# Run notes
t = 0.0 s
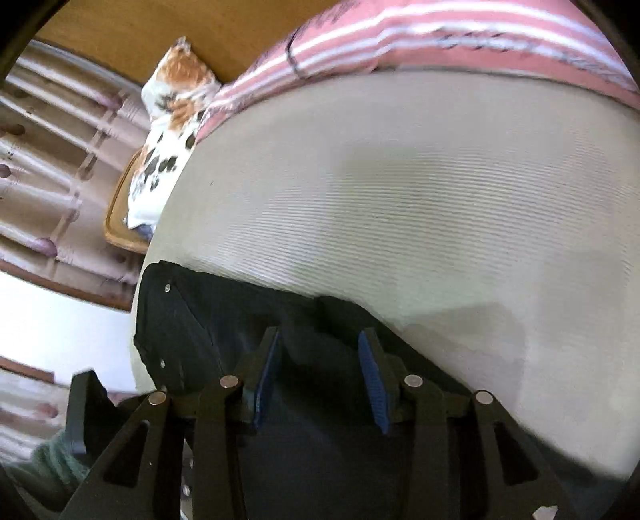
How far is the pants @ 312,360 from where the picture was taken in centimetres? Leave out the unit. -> 15
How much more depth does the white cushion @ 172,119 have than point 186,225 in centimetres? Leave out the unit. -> 20
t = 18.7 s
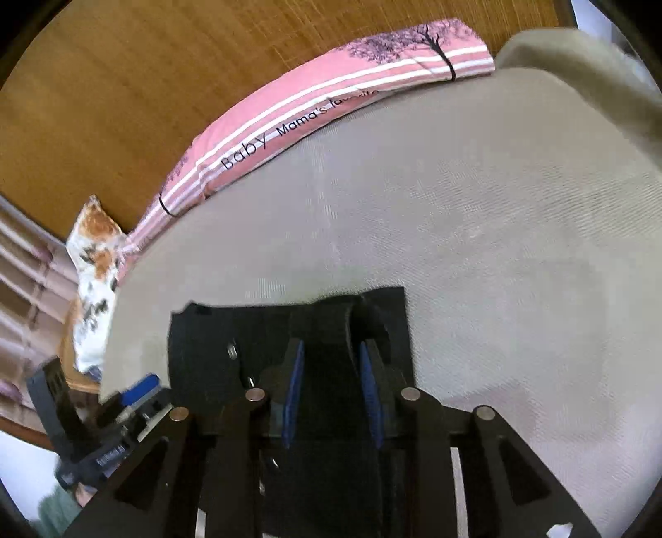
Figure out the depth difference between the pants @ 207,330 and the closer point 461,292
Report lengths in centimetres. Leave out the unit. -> 6
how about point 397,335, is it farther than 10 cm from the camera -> yes
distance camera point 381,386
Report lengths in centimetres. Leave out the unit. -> 8
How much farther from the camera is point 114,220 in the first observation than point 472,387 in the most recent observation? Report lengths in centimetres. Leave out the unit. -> 56
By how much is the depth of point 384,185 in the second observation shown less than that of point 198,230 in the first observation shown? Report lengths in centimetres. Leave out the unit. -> 9
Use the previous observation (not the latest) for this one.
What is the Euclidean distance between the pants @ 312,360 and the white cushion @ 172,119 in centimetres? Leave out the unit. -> 82
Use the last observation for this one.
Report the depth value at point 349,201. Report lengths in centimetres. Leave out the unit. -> 26
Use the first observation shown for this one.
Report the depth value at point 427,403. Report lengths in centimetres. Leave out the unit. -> 6
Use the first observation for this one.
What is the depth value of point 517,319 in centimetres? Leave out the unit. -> 10
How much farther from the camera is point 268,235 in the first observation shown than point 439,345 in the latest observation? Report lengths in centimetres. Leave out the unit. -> 7
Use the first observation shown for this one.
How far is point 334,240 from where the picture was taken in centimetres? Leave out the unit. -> 18
